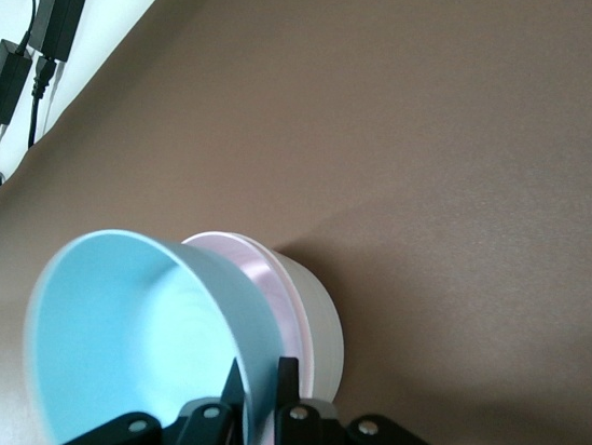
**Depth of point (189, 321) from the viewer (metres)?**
Roughly 0.177m from the viewpoint.

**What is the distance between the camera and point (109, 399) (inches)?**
Its depth is about 6.8in.

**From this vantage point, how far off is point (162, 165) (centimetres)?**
Depth: 33.6cm.

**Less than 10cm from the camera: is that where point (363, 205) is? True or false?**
false

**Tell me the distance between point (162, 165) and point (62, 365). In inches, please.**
Estimated: 7.9in.

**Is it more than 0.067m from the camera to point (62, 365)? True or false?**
true

